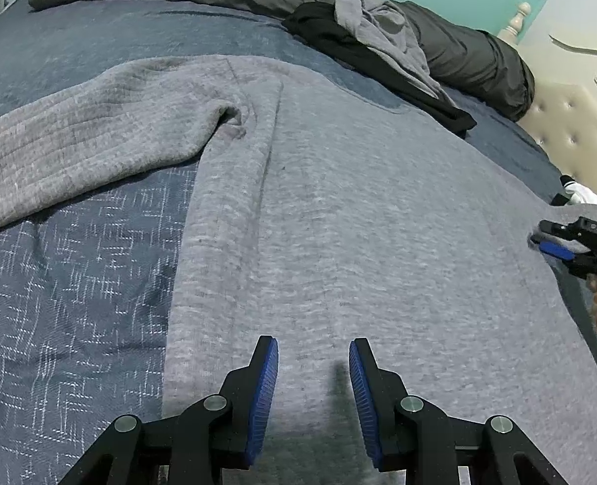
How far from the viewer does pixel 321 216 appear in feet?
0.715

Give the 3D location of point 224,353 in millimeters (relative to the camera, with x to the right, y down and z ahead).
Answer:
(-36, 52, 134)

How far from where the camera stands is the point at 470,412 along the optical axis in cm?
15.3

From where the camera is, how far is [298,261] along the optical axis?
0.612ft

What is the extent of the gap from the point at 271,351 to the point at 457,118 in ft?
2.116

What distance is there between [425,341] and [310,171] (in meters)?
0.159

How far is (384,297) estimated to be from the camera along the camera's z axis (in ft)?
0.632

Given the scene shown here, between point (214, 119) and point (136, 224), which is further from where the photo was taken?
point (214, 119)

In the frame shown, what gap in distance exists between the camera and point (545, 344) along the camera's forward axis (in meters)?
0.223

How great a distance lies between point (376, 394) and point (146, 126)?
0.241 meters

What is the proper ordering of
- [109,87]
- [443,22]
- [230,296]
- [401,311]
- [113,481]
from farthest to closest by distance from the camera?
[443,22], [109,87], [401,311], [230,296], [113,481]

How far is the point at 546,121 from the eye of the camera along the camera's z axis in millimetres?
781

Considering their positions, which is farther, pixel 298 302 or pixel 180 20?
pixel 180 20

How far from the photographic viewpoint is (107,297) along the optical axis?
0.140 meters

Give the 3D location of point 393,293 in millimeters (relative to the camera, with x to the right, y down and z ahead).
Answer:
(65, 34, 197)

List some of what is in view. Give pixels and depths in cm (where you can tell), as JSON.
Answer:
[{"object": "blue bed cover", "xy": [39, 298]}, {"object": "grey knit sweater", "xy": [360, 223], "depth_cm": 22.9}]

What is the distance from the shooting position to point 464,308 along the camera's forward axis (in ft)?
0.701

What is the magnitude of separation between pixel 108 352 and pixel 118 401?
0.084 feet
